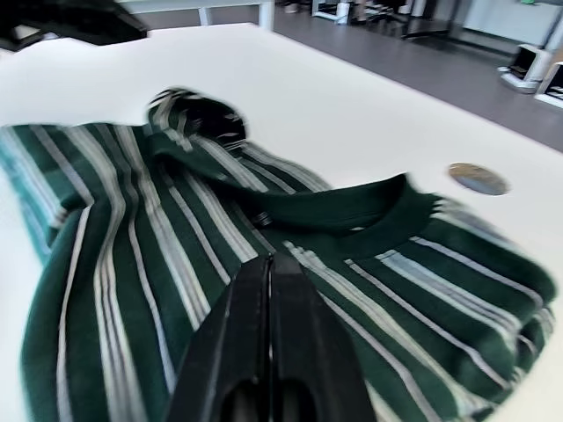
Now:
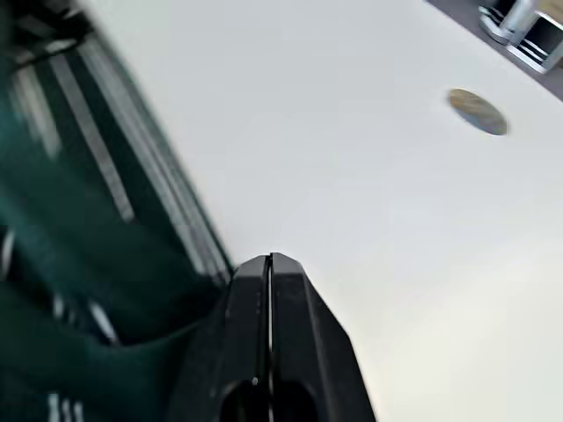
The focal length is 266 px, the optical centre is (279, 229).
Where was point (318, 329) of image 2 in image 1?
on the gripper
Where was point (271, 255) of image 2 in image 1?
on the gripper
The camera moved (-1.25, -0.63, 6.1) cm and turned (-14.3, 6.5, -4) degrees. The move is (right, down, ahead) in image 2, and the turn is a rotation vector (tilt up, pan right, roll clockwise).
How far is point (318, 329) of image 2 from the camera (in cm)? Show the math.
Same point in image 1: it moves with the camera, so can't triangulate
Estimated depth ≈ 6.2 cm
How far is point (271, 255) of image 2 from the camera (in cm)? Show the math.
Same point in image 1: it moves with the camera, so can't triangulate
Estimated depth ≈ 9.0 cm
